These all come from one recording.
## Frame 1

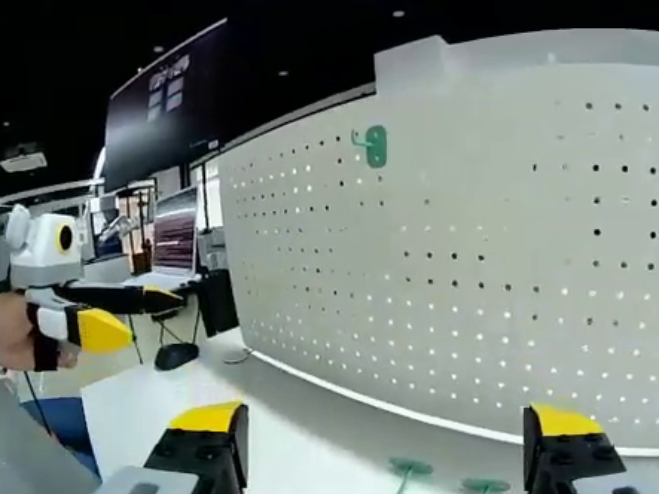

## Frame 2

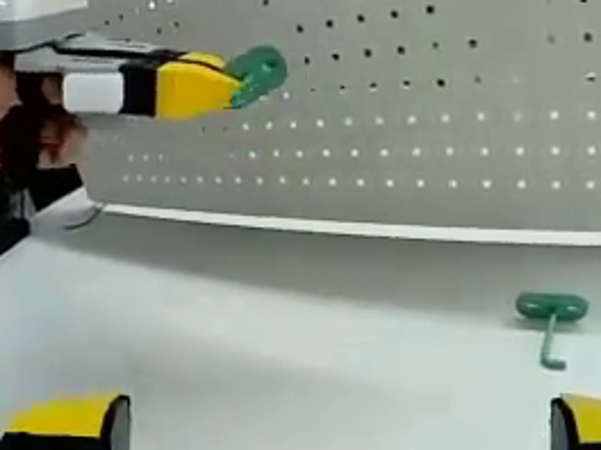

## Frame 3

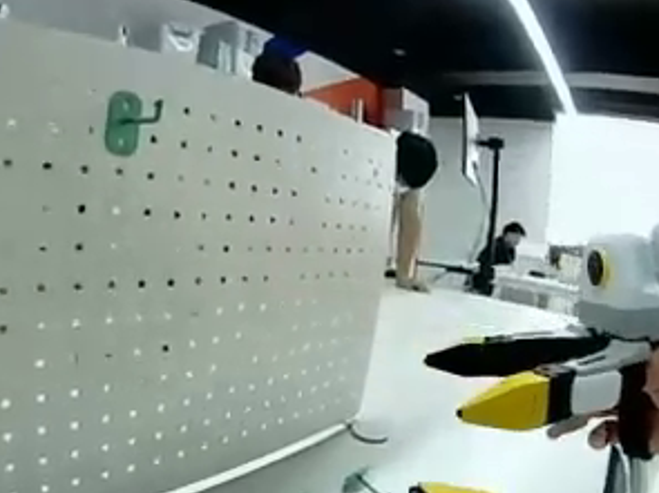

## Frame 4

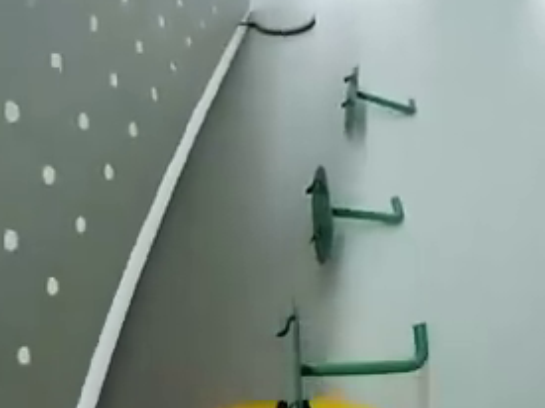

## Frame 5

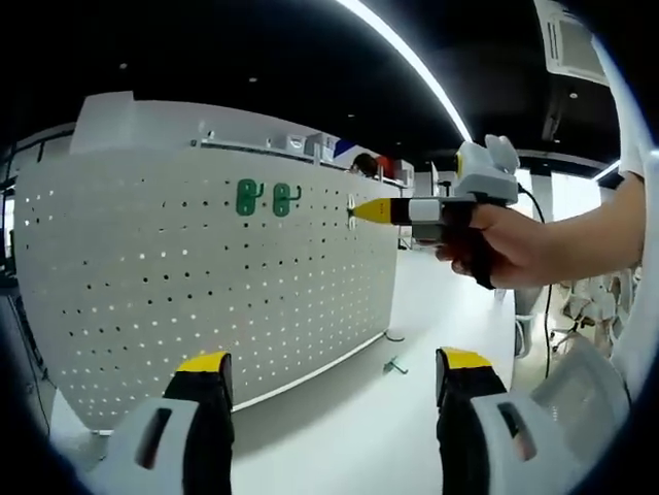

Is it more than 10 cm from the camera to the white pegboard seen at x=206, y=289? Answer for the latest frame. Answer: yep
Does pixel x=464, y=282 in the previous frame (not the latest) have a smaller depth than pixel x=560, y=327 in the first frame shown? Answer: yep
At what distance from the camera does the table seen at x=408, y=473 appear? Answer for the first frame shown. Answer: about 24.0 cm
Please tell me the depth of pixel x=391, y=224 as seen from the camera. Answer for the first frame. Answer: about 31.3 cm
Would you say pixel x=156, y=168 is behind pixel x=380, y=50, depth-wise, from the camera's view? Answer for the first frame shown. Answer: nope
